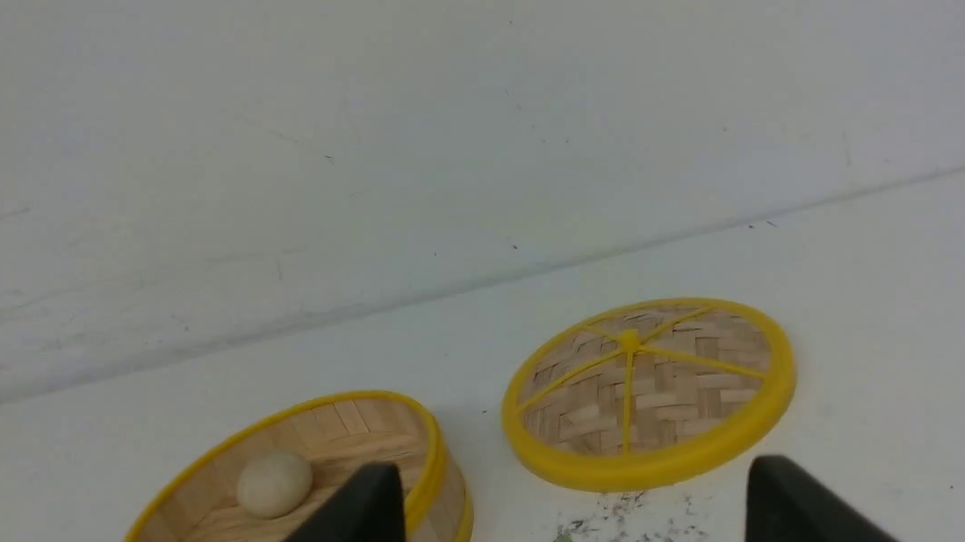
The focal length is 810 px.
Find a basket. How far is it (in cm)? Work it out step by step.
Location: (651, 391)
Opposite edges: (504, 431), (791, 359)
Size in the image = √((791 - 504)² + (431 - 359)²) = 296 px
True size ≈ 21.0 cm
Distance = focal length · true size / size in the image = 810 · 21.0 / 296 = 57.5 cm
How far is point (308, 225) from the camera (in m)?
0.873
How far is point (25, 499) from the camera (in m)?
0.787
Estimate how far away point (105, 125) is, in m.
0.839
